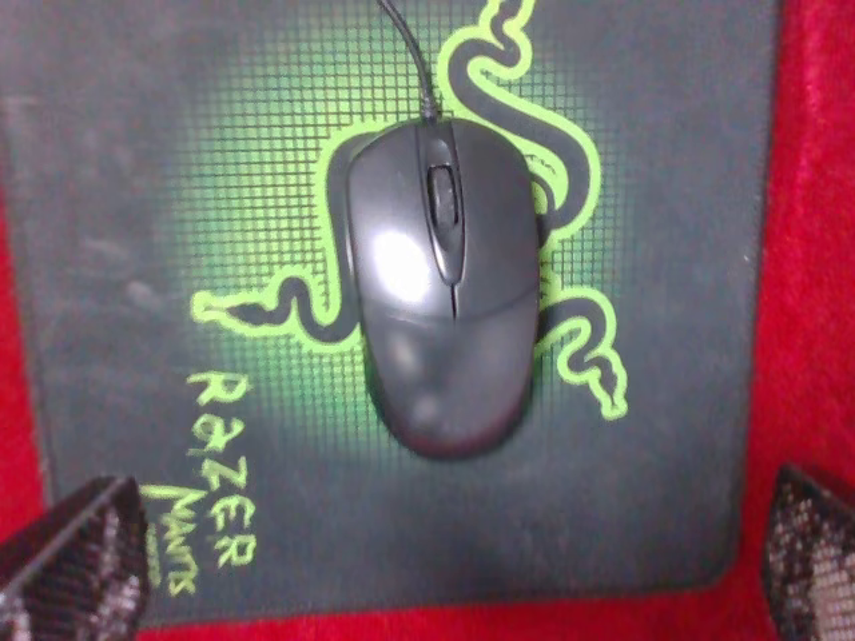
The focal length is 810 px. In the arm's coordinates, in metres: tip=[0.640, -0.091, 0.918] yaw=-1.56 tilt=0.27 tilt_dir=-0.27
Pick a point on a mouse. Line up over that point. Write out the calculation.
Mouse: pixel (444, 246)
Where the gripper would land: (391, 359)
Error right in the picture ≈ 0.015 m
Error up in the picture ≈ 0.035 m
Picture right, in the arm's axes = (cos(yaw), sin(yaw)) = (cos(-1.56), sin(-1.56)) = (0.011, -1.000)
Picture up, in the arm's axes = (-sin(yaw), cos(yaw)) = (1.000, 0.011)
Move = error right * picture right + error up * picture up = 0.015 * (0.011, -1.000) + 0.035 * (1.000, 0.011) = (0.035, -0.015) m
New position = tip + move = (0.640, -0.091) + (0.035, -0.015) = (0.675, -0.106) m
Length of the move = sqrt(0.035^2 + (-0.015)^2) = 0.038 m
Lined up already (within 0.02 m)? 0.038 >= 0.02, so no
